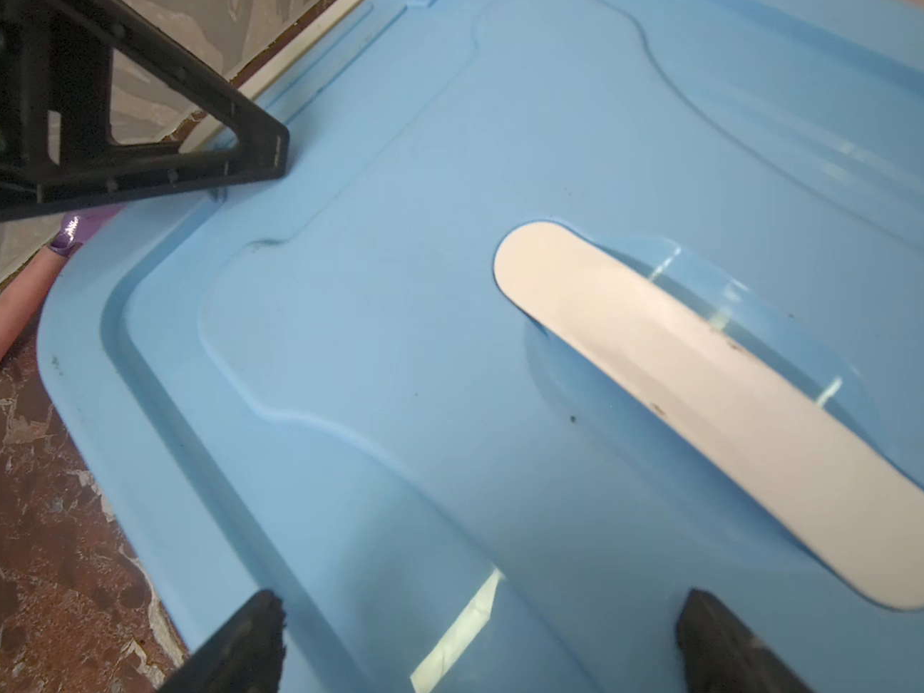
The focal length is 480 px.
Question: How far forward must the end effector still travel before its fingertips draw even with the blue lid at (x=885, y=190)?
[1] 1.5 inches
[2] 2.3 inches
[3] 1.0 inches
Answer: [2] 2.3 inches

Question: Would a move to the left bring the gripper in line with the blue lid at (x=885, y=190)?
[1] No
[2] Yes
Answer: [1] No

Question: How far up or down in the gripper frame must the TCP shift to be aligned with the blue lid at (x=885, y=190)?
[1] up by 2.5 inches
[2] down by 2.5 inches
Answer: [1] up by 2.5 inches

